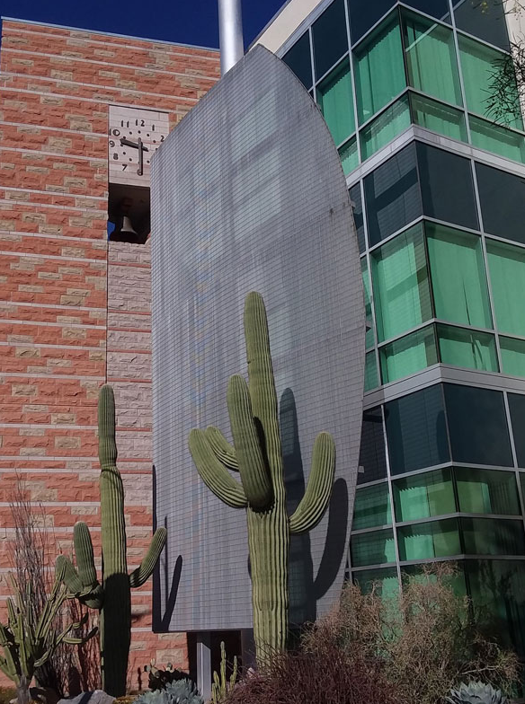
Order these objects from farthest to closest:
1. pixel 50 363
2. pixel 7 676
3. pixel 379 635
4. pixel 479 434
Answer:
pixel 50 363 → pixel 7 676 → pixel 479 434 → pixel 379 635

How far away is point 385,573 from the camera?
1281 cm

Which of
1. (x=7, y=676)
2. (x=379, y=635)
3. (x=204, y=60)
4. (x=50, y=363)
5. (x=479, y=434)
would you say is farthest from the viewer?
(x=204, y=60)

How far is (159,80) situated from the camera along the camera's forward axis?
70.3 ft

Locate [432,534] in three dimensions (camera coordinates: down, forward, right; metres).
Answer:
(2.68, 12.14, 2.50)

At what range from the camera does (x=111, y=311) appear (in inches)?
748

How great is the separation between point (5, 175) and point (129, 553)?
29.9 ft

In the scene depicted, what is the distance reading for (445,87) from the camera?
15.0m

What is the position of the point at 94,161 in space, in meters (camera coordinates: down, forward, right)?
(-4.63, 20.00, -4.06)

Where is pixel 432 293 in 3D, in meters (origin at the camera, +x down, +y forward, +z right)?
(-0.93, 13.06, 2.68)

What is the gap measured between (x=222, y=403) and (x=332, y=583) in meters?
4.42

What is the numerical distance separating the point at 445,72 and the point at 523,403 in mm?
6251

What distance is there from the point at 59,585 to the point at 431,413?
7.03 m

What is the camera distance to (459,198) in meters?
14.2

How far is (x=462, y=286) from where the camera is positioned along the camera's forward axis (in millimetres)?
13661

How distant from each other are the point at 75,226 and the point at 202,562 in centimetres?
876

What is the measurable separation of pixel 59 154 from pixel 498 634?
1451 cm

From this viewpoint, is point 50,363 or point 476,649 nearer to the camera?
point 476,649

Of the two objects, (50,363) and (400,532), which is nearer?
(400,532)

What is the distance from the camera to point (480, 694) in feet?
31.4

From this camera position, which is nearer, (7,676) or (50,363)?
(7,676)

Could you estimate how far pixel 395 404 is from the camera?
43.6 ft

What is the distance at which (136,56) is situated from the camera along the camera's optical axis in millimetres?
21363
